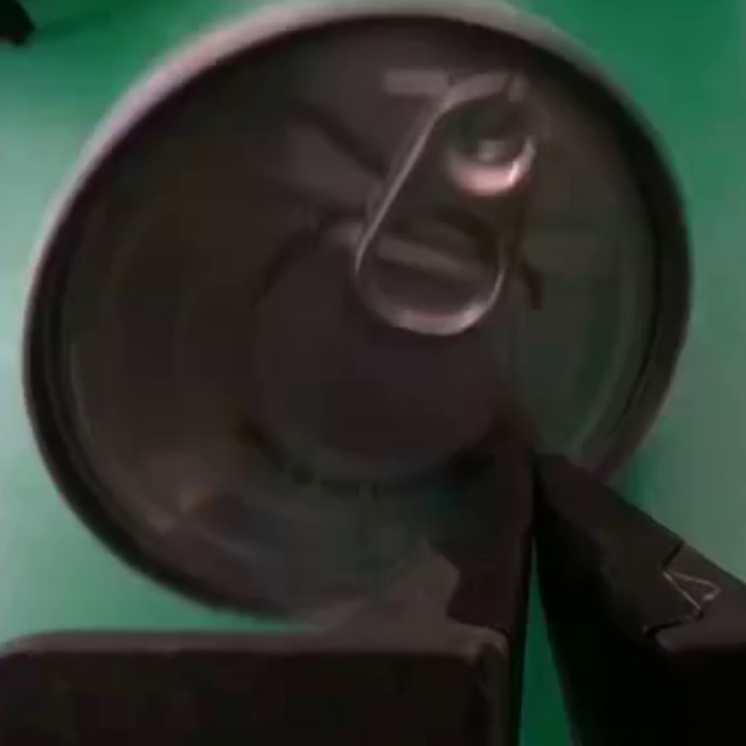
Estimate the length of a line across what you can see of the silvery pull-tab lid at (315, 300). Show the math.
Physical span ≈ 9.7 cm
Edge pixels: (39, 439), (647, 133)
Span in the image = √((647 − 39)² + (439 − 133)²) = 681 px
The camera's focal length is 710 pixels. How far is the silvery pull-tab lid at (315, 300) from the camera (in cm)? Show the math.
Distance = focal length × physical span ÷ span in the image = 710 × 9.7 ÷ 681 = 10.1 cm
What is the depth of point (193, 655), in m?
0.034
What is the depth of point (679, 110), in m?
0.163
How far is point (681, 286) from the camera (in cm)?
11.1
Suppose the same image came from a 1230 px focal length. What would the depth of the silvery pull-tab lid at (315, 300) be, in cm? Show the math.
Distance = focal length × physical span ÷ span in the image = 1230 × 9.7 ÷ 681 = 17.5 cm
